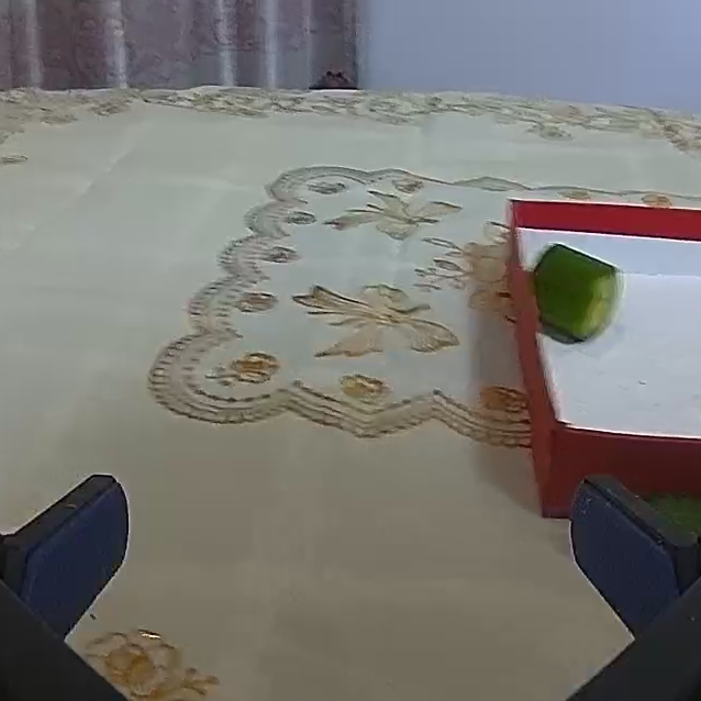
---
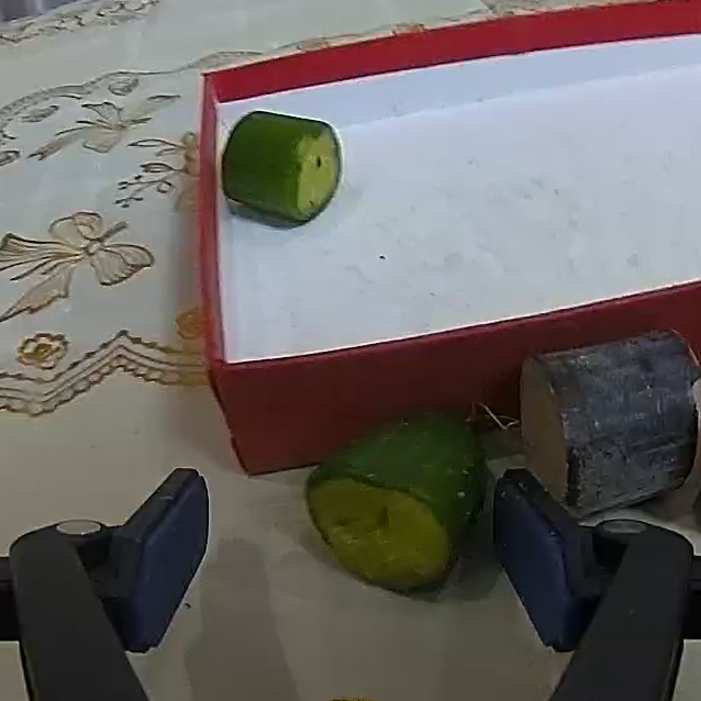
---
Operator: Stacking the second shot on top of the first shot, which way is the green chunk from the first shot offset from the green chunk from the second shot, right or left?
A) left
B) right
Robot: B
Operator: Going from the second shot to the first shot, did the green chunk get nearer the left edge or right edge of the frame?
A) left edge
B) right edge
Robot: B
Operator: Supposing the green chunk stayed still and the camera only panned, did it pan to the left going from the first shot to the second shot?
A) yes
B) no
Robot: B
